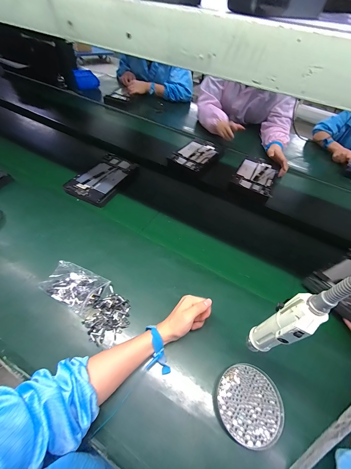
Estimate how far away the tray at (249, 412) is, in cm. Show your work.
Endpoints: (249, 364), (249, 450)
True span ≈ 15.6 cm
Span in pixels = 450 − 364 = 86 px
Focal length ≈ 200 px
Distance from the camera = focal length × true span ÷ span in pixels = 200 × 15.6 ÷ 86 = 36.3 cm
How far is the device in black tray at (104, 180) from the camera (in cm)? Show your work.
Endpoints: (63, 187), (137, 166)
True span ≈ 28.2 cm
Span in pixels = √((137 − 63)² + (187 − 166)²) = 77 px
Distance from the camera = focal length × true span ÷ span in pixels = 200 × 28.2 ÷ 77 = 73.2 cm
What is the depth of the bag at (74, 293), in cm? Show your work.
Endpoints: (59, 261), (107, 294)
True span ≈ 13.6 cm
Span in pixels = √((107 − 59)² + (294 − 261)²) = 58 px
Distance from the camera = focal length × true span ÷ span in pixels = 200 × 13.6 ÷ 58 = 46.9 cm
